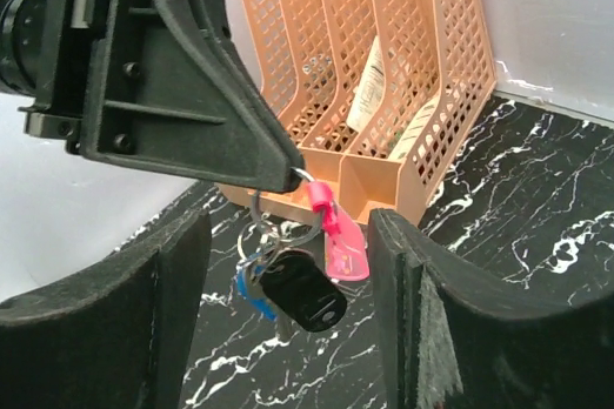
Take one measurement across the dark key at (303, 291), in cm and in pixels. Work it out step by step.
Actual size ≈ 2.0 cm
Edge pixels: (284, 311), (323, 272)
Size in pixels = √((323 - 284)² + (311 - 272)²) = 55 px
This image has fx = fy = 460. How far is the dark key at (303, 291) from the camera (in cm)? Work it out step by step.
Distance = focal length × actual size / size in pixels = 460 × 2.0 / 55 = 16.7 cm
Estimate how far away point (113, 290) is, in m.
0.079
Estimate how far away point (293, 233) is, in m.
0.639
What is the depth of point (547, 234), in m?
0.481
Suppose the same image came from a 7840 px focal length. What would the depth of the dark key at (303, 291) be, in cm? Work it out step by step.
Distance = focal length × actual size / size in pixels = 7840 × 2.0 / 55 = 285.1 cm
